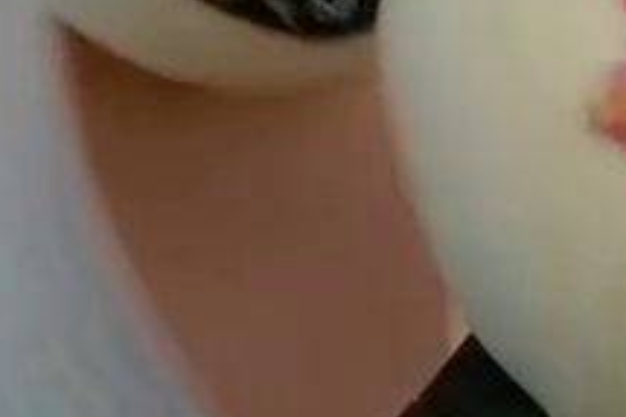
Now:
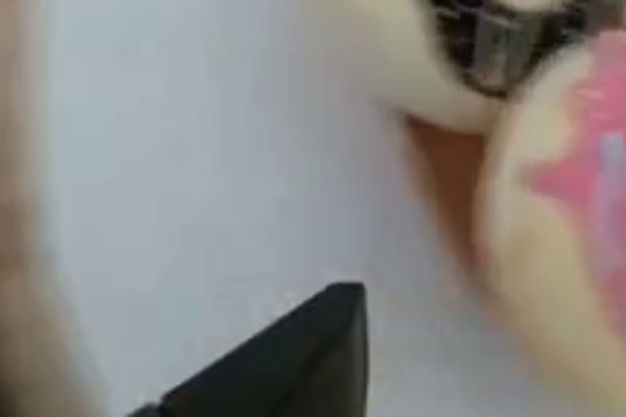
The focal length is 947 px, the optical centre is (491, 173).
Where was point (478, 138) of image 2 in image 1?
[197, 92]
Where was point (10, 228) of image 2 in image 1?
out of view
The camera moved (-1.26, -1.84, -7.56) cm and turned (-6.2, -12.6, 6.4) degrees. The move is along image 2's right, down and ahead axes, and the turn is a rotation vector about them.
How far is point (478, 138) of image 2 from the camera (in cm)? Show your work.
Same point in image 1: (197, 92)
Lens distortion: small
Without the rotation = (197, 92) rotated by (6.2, 12.6, -6.4) degrees = (399, 14)
Disparity in y = 14 - 138 = -124 px
Pixels from centre = 14 - 173 = -159 px
Depth = (focal length * move down - pixels from centre * move ahead) / disparity = (947 * (-1.84) - (-159) * (-7.56)) / (-124) = (-1742.48 - 1202.04) / (-124) = -2944.52 / (-124) = 23.7 cm
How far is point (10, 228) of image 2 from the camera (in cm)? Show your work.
Same point in image 1: out of view, so can't triangulate
Depth: about 23.4 cm
